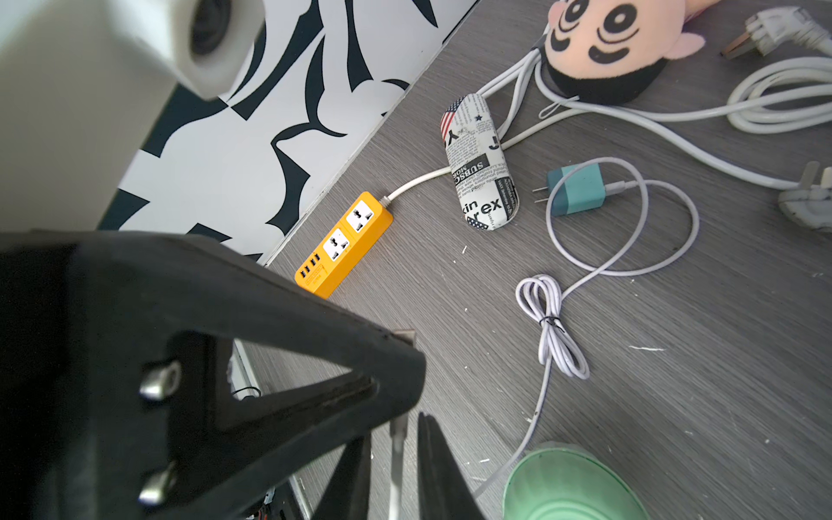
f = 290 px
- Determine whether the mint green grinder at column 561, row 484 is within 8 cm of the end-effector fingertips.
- no
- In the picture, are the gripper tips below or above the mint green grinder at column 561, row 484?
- above
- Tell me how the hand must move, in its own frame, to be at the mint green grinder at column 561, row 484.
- right by 9.5 cm, down by 9.8 cm, forward by 3.7 cm
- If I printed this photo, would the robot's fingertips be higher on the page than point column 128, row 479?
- yes
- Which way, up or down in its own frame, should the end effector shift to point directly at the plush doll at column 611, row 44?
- up
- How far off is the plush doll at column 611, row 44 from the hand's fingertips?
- approx 33.9 cm
